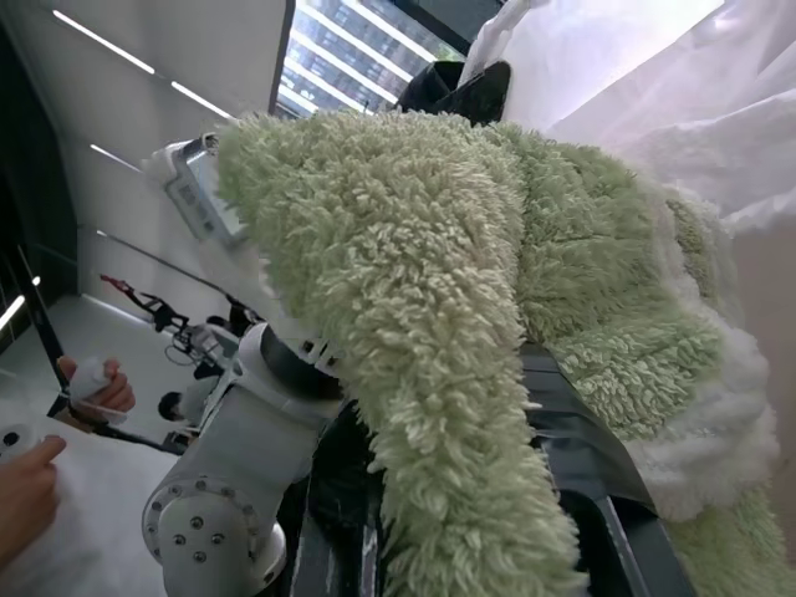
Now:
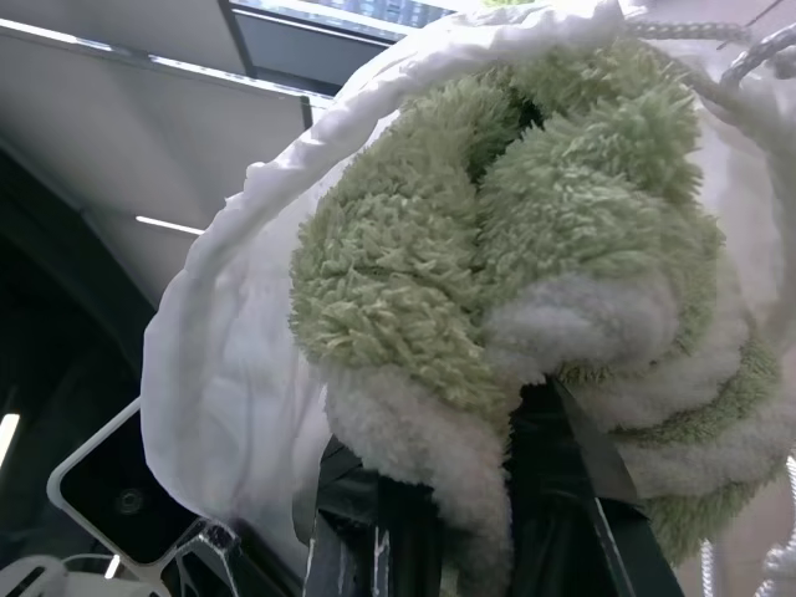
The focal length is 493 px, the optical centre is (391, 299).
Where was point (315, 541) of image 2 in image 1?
on the gripper
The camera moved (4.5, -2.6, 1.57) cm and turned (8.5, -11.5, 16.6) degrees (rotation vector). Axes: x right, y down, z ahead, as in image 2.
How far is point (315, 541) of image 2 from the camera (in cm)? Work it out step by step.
In image 1: it moves with the camera, so can't triangulate
Depth by eye ≈ 6.2 cm
